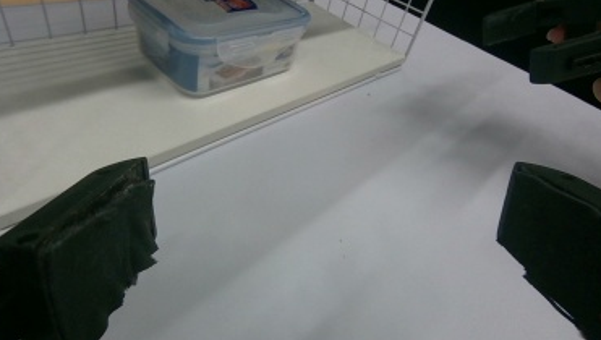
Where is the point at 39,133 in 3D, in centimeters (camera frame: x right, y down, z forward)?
(-15.3, -2.1, 20.1)

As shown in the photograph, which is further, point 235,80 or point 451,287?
point 235,80

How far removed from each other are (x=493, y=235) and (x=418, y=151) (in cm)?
8.7

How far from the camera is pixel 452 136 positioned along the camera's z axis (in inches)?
12.92

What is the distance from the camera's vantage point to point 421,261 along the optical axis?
21.8 cm

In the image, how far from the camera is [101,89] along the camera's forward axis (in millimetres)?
240

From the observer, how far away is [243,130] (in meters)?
0.261

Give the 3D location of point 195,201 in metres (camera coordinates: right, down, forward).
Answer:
(-0.063, 0.019, 0.210)

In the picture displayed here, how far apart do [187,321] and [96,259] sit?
0.367 ft

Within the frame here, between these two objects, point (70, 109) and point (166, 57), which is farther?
point (166, 57)

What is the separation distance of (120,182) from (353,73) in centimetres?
30.0

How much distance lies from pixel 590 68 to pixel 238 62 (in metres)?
0.226

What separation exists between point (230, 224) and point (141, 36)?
0.162 m

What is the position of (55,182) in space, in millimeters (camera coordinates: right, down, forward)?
(-129, 6, 181)

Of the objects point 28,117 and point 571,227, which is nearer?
point 571,227

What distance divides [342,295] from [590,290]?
132 millimetres

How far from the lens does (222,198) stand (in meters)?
0.217

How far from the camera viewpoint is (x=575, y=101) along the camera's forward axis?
459 millimetres

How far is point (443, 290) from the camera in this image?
0.207 meters

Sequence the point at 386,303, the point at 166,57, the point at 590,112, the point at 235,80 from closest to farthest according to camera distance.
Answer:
1. the point at 386,303
2. the point at 166,57
3. the point at 235,80
4. the point at 590,112

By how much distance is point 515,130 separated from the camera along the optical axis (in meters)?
0.365

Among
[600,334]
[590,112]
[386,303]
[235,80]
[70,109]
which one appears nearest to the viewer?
[600,334]

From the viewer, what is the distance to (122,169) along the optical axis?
8.0cm
